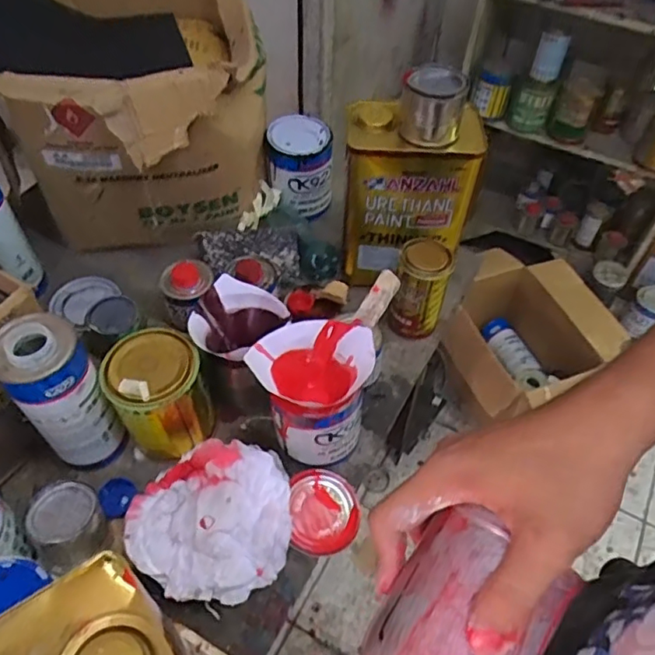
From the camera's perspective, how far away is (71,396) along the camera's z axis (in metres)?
0.587

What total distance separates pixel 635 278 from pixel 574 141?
49.0cm

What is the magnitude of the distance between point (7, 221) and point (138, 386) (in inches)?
14.31

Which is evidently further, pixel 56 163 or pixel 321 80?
pixel 321 80

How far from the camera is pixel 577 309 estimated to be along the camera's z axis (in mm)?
1442

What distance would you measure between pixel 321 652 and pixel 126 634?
98.6cm

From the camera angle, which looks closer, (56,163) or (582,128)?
(56,163)

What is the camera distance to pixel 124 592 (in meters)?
0.368

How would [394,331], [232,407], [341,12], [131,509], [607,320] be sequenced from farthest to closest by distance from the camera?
[607,320]
[341,12]
[394,331]
[232,407]
[131,509]

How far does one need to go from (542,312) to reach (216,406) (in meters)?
1.061

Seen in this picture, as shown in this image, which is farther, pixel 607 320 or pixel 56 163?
pixel 607 320

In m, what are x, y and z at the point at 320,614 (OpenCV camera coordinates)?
(-0.014, 0.624, 1.247)

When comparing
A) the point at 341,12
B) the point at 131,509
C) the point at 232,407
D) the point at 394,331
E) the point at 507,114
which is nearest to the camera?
the point at 131,509

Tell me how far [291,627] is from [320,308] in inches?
30.32

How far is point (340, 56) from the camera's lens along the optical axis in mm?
1310

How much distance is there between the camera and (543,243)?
1.874 m

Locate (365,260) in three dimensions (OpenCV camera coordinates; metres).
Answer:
(0.054, -0.095, 0.819)

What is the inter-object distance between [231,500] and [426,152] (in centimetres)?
46.2

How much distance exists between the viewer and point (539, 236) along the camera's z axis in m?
1.865

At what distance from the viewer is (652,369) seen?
11.21 inches

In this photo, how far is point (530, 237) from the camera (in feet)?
6.163

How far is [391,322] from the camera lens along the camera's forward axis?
2.704 ft

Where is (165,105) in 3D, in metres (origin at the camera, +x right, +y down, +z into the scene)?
(-0.199, -0.272, 0.705)
